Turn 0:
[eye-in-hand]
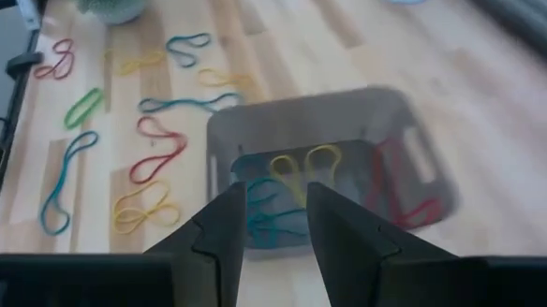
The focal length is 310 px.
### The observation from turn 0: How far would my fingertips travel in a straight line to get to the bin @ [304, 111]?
Roughly 21.8 centimeters.

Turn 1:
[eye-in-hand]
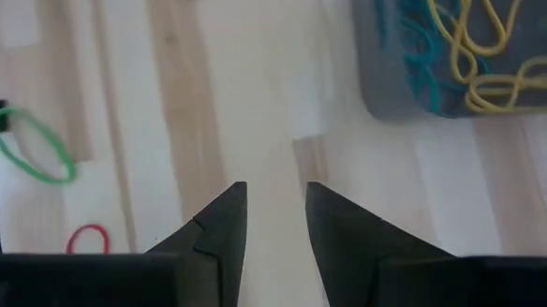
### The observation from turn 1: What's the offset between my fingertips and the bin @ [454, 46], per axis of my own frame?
14.0 centimeters right / 4.3 centimeters up / 13.5 centimeters forward.

